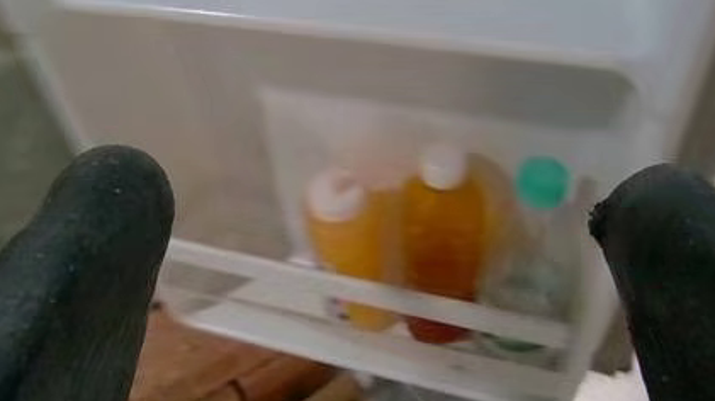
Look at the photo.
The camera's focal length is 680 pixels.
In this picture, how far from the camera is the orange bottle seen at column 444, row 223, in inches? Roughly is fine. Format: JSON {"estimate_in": 17}
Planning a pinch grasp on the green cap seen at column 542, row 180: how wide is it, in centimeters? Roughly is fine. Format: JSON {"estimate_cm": 3}
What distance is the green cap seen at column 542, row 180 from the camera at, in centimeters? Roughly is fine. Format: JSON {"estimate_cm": 38}
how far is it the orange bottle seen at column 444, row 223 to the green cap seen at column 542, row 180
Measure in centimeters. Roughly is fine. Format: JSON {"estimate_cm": 7}
